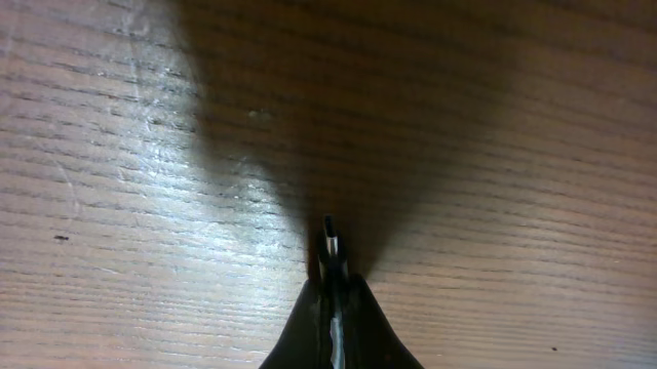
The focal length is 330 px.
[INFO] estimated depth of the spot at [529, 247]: 0.092 m
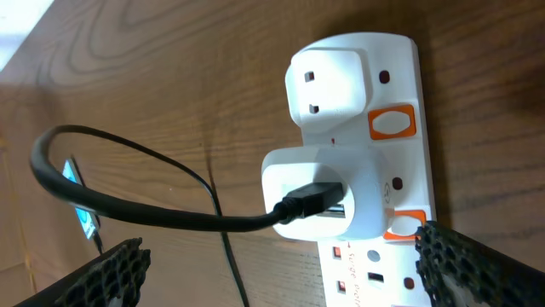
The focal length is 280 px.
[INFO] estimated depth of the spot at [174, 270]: 0.343 m
